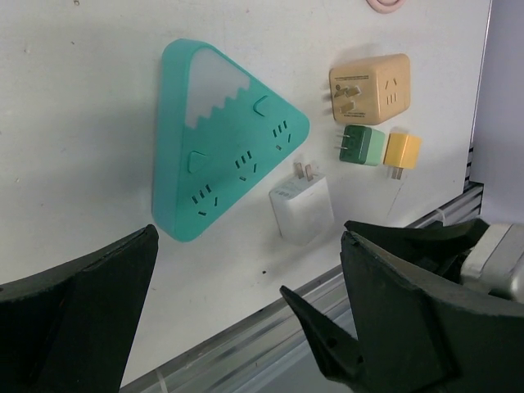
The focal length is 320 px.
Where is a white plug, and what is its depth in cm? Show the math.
Position in the image: (300, 201)
Edges: (295, 176), (311, 239)
Size in pixels = sqrt((311 - 295)^2 + (239 - 176)^2) = 65 px
Actual size: about 6.5 cm
Depth = focal length * actual size / size in pixels = 320 * 6.5 / 65 = 32.0 cm
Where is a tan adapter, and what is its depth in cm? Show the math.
Position in the image: (372, 86)
Edges: (332, 96), (410, 86)
Size in pixels = sqrt((410 - 332)^2 + (96 - 86)^2) = 79 px
Actual size: about 7.6 cm
Depth = focal length * actual size / size in pixels = 320 * 7.6 / 79 = 30.8 cm
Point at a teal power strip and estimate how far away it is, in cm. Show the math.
Position in the image: (217, 151)
Edges: (153, 203), (249, 74)
Size in pixels = sqrt((249 - 153)^2 + (203 - 74)^2) = 161 px
Actual size: about 11.4 cm
Depth = focal length * actual size / size in pixels = 320 * 11.4 / 161 = 22.7 cm
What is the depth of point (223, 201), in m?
0.24
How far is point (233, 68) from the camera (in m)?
0.21
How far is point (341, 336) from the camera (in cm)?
21.5
